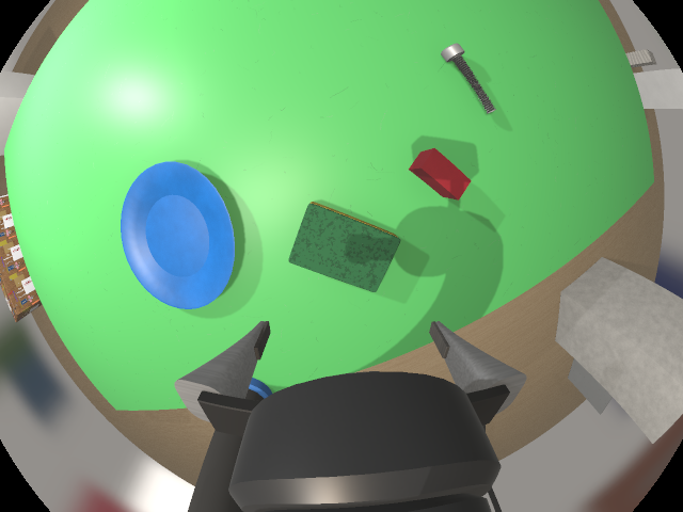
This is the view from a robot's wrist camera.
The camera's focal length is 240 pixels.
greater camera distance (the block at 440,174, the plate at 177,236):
the plate
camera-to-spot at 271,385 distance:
37.1 cm
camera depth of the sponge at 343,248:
27.0 cm
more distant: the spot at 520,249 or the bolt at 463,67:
the spot at 520,249
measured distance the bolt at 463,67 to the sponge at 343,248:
28.1 cm
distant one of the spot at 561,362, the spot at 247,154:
the spot at 561,362
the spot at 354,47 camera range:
21.9 cm
